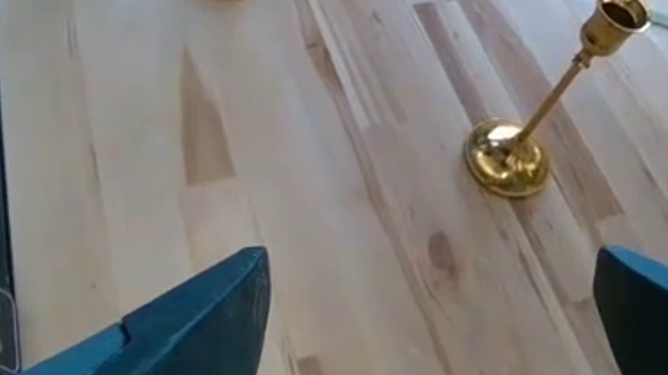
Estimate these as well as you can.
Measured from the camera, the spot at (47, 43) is 424 mm away.
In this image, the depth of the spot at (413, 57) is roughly 464 mm.
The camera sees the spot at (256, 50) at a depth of 447 mm.
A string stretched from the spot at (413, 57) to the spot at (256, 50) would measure 125 mm.
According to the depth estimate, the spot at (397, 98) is 442 mm from the camera.
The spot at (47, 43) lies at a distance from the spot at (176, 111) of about 107 mm.
